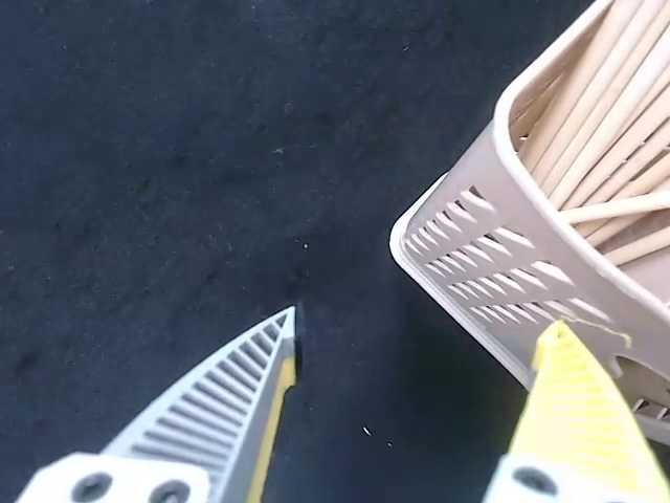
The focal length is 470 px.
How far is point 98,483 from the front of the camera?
7.3cm

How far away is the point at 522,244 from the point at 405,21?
21.0 cm

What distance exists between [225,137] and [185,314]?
0.105 metres

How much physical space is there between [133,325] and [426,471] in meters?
0.176

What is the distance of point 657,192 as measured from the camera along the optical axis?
0.157m

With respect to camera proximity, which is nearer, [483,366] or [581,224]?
[581,224]

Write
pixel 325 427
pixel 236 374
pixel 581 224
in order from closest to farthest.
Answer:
pixel 236 374, pixel 581 224, pixel 325 427

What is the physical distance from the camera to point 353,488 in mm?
252

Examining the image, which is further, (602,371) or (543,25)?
(543,25)

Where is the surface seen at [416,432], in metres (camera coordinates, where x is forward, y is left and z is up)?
(0.259, -0.050, -0.101)

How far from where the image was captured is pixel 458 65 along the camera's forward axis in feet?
0.983

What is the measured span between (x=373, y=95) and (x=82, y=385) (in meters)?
0.233

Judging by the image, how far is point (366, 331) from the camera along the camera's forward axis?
10.50 inches

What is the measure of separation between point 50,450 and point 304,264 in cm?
16.3

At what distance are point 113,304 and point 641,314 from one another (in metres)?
0.241

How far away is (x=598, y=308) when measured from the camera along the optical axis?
0.143 m

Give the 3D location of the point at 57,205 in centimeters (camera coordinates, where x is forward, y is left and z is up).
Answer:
(26.9, 15.0, 2.2)

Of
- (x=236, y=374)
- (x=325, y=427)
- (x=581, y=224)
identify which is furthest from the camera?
(x=325, y=427)

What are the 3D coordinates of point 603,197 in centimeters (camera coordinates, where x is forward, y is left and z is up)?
(17.0, -10.0, 1.7)

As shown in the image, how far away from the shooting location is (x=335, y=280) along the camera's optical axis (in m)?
0.271

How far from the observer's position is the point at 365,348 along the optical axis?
0.869 feet

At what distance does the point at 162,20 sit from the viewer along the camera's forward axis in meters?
0.293

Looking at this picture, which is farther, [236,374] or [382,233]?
[382,233]
